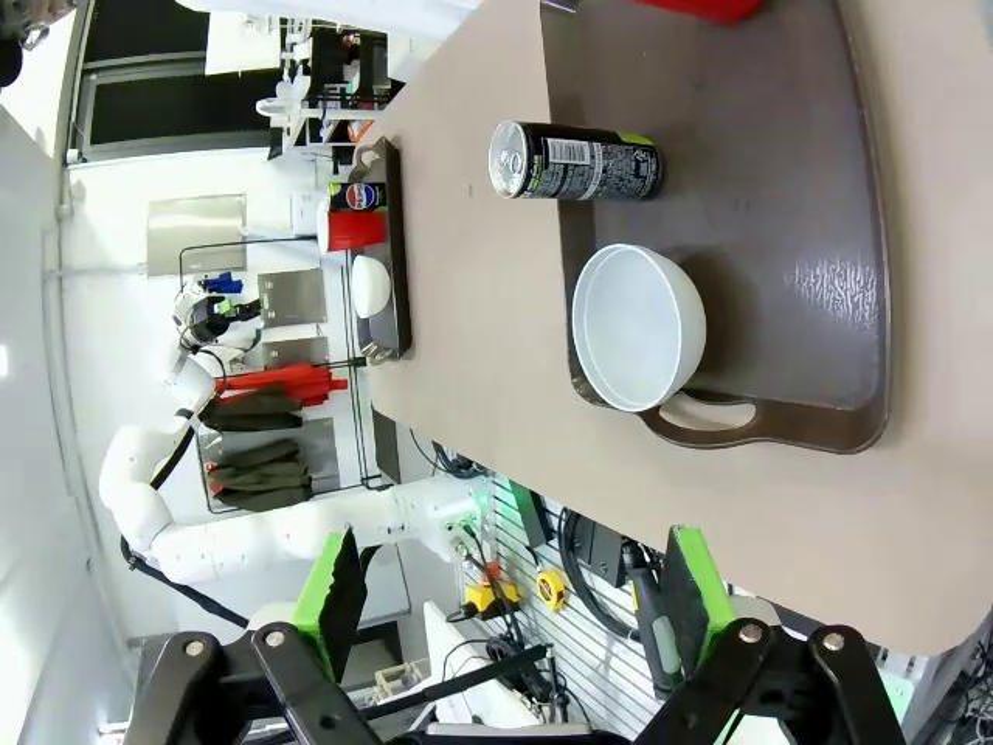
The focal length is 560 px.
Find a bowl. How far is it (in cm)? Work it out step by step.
Location: (638, 325)
Opposite edges: (639, 247), (639, 412)
Size in pixels = 412 - 247 = 165 px
Actual size ≈ 11.3 cm
Distance from the camera = focal length · actual size / size in pixels = 560 · 11.3 / 165 = 38.4 cm
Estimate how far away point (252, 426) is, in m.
3.974
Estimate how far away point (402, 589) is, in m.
4.670
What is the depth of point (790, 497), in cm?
32.6
